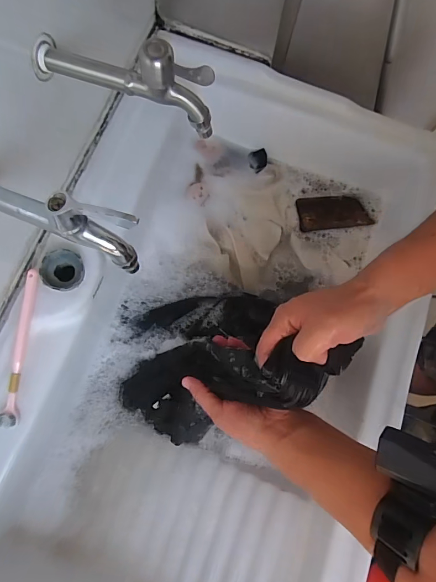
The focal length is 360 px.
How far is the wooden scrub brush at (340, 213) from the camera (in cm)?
62.0
